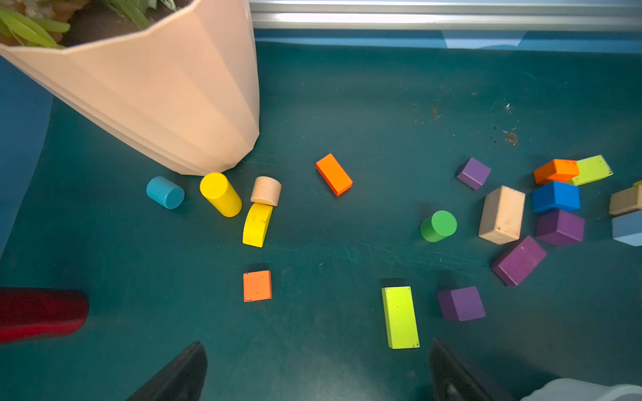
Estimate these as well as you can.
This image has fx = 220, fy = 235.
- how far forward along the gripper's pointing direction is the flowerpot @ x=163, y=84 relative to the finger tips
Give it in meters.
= 0.120
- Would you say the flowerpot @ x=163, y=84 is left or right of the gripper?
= left
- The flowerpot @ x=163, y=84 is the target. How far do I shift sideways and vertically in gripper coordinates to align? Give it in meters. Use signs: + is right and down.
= -0.109, -0.095
